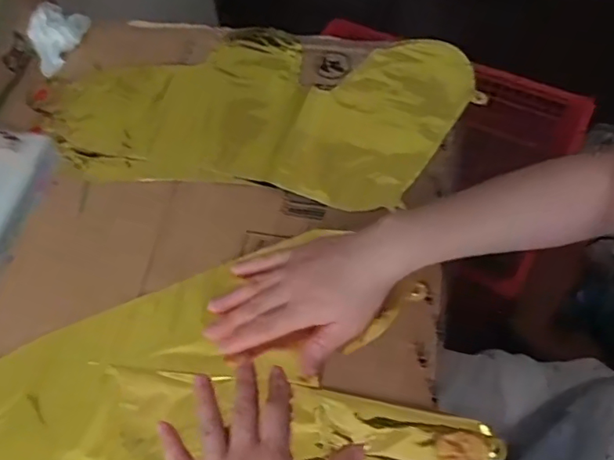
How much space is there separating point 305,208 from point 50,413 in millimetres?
259

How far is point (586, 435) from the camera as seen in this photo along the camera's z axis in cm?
37.9

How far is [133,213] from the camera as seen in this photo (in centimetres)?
50.8

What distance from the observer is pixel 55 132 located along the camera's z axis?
548 mm

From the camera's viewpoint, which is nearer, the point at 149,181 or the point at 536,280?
the point at 149,181

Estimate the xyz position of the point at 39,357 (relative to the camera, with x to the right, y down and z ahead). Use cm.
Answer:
(-20.9, 10.0, 43.0)

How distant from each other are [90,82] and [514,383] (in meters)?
0.544

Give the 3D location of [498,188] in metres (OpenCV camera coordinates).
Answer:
(0.152, -0.033, 0.436)

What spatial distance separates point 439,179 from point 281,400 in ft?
0.805

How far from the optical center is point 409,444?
400 mm

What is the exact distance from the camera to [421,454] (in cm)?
39.6

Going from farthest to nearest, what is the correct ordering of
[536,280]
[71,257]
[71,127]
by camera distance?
[536,280]
[71,127]
[71,257]

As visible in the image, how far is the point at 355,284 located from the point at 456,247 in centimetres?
8.5

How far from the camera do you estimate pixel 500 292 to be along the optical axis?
0.730m

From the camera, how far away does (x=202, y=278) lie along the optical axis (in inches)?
18.27

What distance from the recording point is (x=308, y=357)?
1.359 ft

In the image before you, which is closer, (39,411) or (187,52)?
(39,411)

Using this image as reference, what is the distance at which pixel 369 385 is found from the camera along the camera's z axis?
1.385 ft

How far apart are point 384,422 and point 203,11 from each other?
1.155 m

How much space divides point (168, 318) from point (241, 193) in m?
0.129

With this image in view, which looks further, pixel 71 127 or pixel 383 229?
pixel 71 127

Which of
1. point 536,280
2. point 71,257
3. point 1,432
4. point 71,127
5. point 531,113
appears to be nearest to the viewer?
point 1,432

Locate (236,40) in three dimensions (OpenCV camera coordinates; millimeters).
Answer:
(-76, -206, 597)
